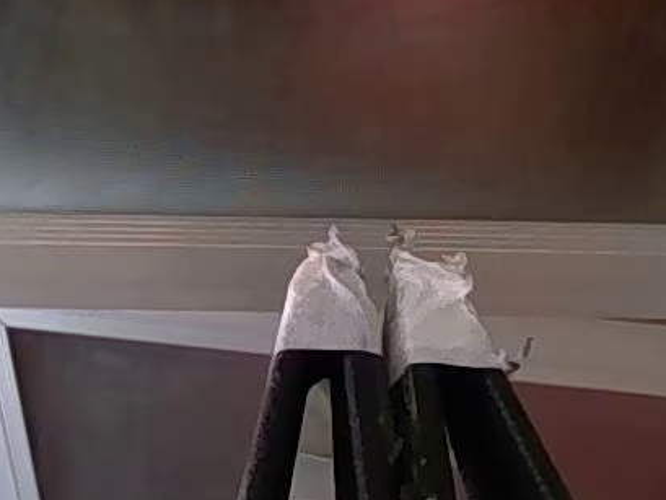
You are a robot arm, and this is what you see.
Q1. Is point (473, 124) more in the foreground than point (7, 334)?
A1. yes

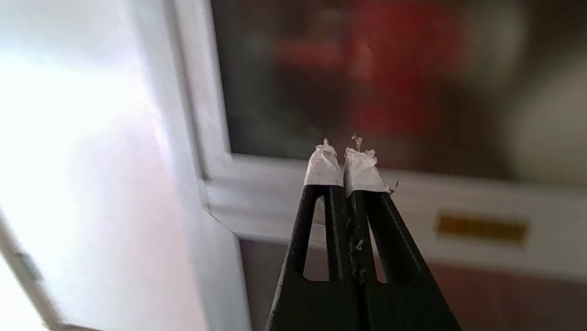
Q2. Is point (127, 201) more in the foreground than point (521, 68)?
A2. no

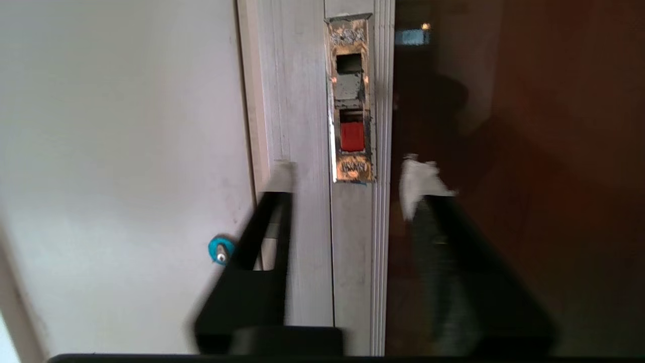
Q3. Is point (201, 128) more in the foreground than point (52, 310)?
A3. yes

